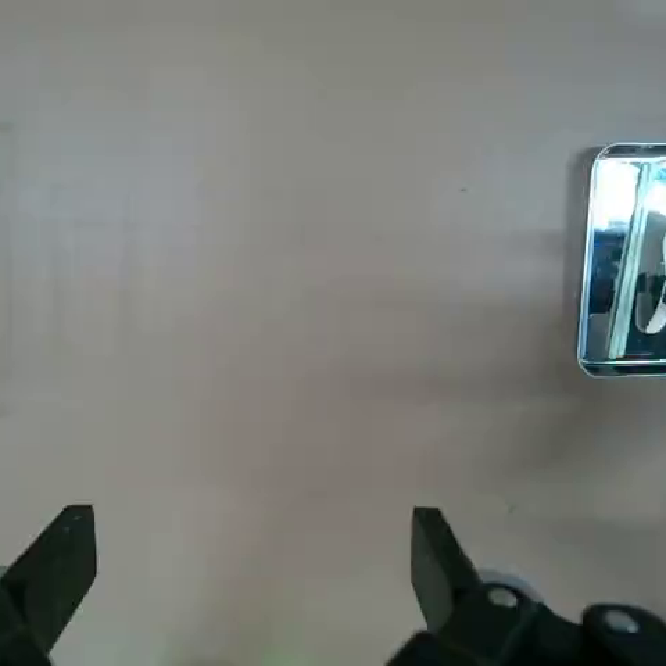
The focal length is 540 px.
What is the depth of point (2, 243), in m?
0.61
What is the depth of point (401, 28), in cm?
57.9
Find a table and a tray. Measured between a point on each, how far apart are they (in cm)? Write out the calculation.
Table: pixel (257, 348), depth ≈ 63.6 cm
Tray: pixel (612, 326), depth ≈ 63.0 cm
Offset in the image plane ≈ 41.9 cm
Depth offset = 63.6 − 63.0 = 0.6 cm
Straight-line distance = √(offset in the image plane² + depth offset²) = √(41.9² + 0.6²) = 41.9 cm
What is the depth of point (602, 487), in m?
0.67
